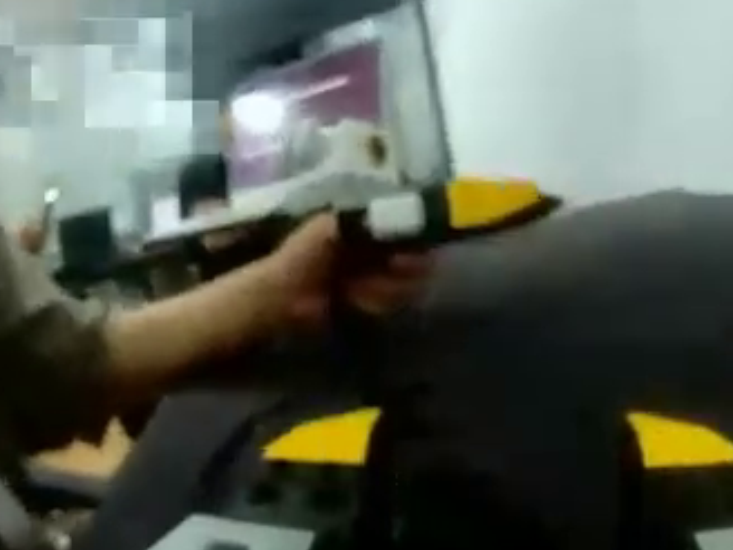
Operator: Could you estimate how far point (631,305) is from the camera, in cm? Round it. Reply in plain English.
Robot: The depth is 28 cm.
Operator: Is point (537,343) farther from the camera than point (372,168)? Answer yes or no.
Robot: No
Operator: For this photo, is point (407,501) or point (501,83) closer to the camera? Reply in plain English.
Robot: It's point (407,501).
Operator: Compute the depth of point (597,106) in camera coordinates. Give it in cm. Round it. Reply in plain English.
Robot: Looks like 84 cm.
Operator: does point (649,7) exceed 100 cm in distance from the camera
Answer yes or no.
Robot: No
